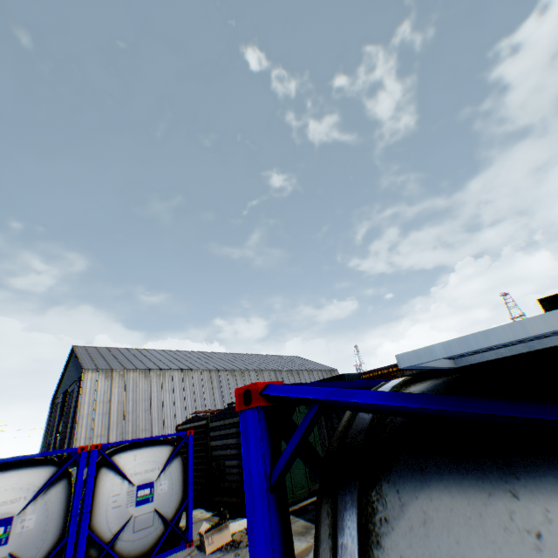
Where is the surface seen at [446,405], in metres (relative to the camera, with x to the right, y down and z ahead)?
(0.68, 0.52, 1.13)

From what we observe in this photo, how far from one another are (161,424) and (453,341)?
39134 millimetres

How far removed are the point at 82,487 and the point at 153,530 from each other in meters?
2.33

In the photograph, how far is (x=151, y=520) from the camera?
7.85m

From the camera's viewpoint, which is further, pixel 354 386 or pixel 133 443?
pixel 133 443

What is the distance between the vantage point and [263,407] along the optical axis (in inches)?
63.6

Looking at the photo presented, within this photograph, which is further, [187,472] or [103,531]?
[187,472]

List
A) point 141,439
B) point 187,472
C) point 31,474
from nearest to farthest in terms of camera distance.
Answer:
point 31,474
point 141,439
point 187,472

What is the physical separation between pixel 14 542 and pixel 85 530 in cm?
135

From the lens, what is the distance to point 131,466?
812cm

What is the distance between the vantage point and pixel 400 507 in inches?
45.7

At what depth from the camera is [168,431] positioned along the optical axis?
109 ft

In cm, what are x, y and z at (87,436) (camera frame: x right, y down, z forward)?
(-1935, 1591, 2820)

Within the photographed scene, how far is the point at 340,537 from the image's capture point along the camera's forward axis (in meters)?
1.27

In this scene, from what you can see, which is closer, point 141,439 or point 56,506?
point 56,506

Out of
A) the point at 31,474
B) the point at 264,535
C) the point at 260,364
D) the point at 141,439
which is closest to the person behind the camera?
the point at 264,535

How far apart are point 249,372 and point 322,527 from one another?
156 feet

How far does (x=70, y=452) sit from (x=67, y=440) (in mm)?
32752

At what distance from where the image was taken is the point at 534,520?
88 centimetres

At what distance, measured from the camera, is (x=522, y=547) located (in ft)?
2.84

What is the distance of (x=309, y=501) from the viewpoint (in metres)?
10.6

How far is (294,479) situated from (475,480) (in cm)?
1213

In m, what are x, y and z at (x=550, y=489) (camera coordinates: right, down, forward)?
(0.87, 0.68, 0.90)
